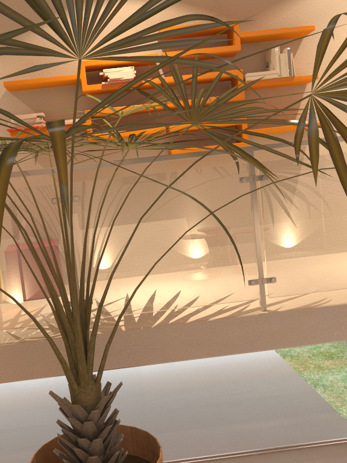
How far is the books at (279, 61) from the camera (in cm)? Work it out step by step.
Edges: (278, 46), (280, 77)
Physical size: about 23.7 cm
Apparent size = sqrt((280 - 278)^2 + (77 - 46)^2) = 31 px
Focal length: about 530 px
Distance from the camera = focal length * physical size / apparent size = 530 * 23.7 / 31 = 405.2 cm
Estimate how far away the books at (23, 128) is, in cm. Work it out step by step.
Edges: (7, 130), (45, 125)
Physical size: about 28.9 cm
Apparent size = sqrt((45 - 7)^2 + (130 - 125)^2) = 38 px
Distance from the camera = focal length * physical size / apparent size = 530 * 28.9 / 38 = 403.1 cm
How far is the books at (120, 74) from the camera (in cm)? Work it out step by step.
Edges: (99, 75), (136, 71)
Physical size: about 27.4 cm
Apparent size = sqrt((136 - 99)^2 + (75 - 71)^2) = 37 px
Distance from the camera = focal length * physical size / apparent size = 530 * 27.4 / 37 = 392.5 cm
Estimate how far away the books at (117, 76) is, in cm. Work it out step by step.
Edges: (103, 76), (135, 75)
Physical size: about 23.8 cm
Apparent size = sqrt((135 - 103)^2 + (76 - 75)^2) = 32 px
Distance from the camera = focal length * physical size / apparent size = 530 * 23.8 / 32 = 394.2 cm
